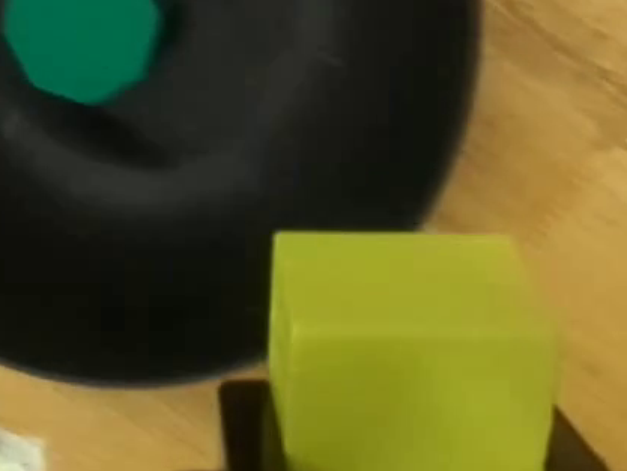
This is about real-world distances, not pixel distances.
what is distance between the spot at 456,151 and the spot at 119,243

10.8 centimetres

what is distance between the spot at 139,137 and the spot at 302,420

19.0 centimetres

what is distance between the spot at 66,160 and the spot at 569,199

14.3 centimetres

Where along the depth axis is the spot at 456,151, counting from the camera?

25.2 centimetres

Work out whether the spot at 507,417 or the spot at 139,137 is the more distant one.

the spot at 139,137

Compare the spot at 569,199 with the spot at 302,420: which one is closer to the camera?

the spot at 302,420

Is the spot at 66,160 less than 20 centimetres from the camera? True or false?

false

